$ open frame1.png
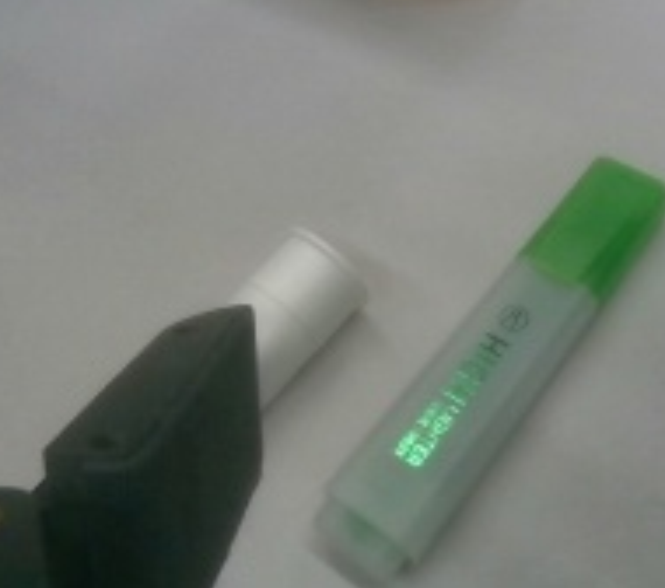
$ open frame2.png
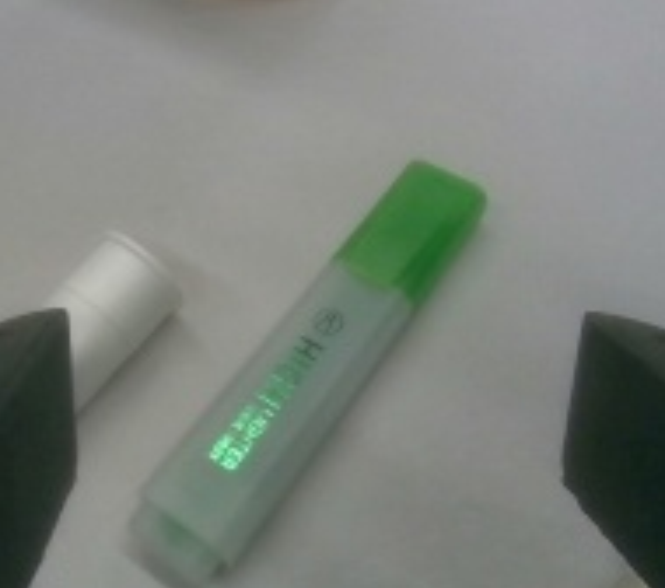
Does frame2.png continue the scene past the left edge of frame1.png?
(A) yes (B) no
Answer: B
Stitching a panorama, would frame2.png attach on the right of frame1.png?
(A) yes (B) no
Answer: A
